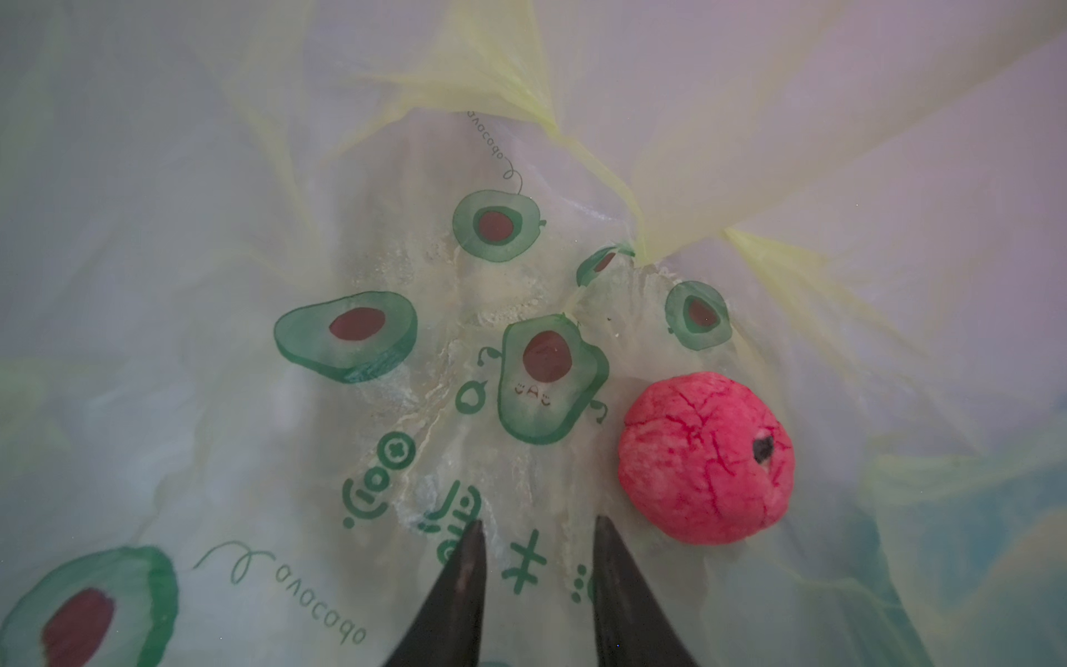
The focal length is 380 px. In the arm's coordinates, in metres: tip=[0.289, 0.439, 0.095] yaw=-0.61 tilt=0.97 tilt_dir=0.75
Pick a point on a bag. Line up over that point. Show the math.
Bag: pixel (404, 289)
Where the gripper would land: (479, 534)
Offset right in the picture: about -0.046 m
Offset up in the picture: about 0.104 m
Picture right, in the arm's axes = (cos(yaw), sin(yaw)) = (cos(-0.61), sin(-0.61)) = (0.820, -0.573)
Picture up, in the arm's axes = (-sin(yaw), cos(yaw)) = (0.573, 0.820)
Move = offset right * picture right + offset up * picture up = -0.046 * (0.820, -0.573) + 0.104 * (0.573, 0.820) = (0.022, 0.112) m
Target = tip + move = (0.289, 0.439) + (0.022, 0.112) = (0.311, 0.551) m
Distance to move = sqrt(0.022^2 + 0.112^2) = 0.114 m
Lined up before moving (within 0.02 m)? 0.114 >= 0.02, so no
